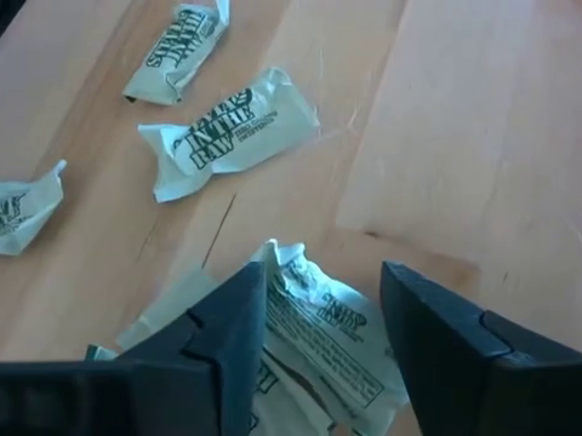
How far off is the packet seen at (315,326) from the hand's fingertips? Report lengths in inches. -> 0.5 inches
